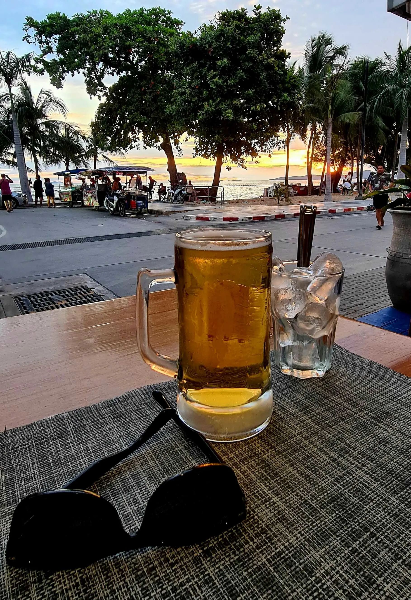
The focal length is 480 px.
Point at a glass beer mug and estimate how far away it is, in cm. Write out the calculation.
Pixel: (217, 330)
Opposite edges: (212, 229), (223, 440)
Size in the image = √((223 - 212)² + (440 - 229)²) = 211 px
Physical size ≈ 15.2 cm
Distance from the camera = focal length × physical size / size in the image = 480 × 15.2 / 211 = 34.6 cm
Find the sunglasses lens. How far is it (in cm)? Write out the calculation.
Pixel: (64, 530)
Opposite edges: (8, 539), (120, 524)
Size in the image = √((120 - 8)² + (539 - 524)²) = 113 px
Physical size ≈ 5.9 cm
Distance from the camera = focal length × physical size / size in the image = 480 × 5.9 / 113 = 25.1 cm
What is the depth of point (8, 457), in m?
0.328
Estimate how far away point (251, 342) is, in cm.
34.6
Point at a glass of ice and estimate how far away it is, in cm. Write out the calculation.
Pixel: (305, 315)
Opposite edges: (300, 378), (317, 256)
Size in the image = √((317 - 300)² + (378 - 256)²) = 123 px
Physical size ≈ 11.2 cm
Distance from the camera = focal length × physical size / size in the image = 480 × 11.2 / 123 = 43.7 cm
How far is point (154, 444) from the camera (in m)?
0.338
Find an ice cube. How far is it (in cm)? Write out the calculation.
Pixel: (313, 320)
Opposite edges: (301, 333), (325, 307)
Size in the image = √((325 - 301)² + (333 - 307)²) = 35 px
Physical size ≈ 3.2 cm
Distance from the camera = focal length × physical size / size in the image = 480 × 3.2 / 35 = 43.9 cm
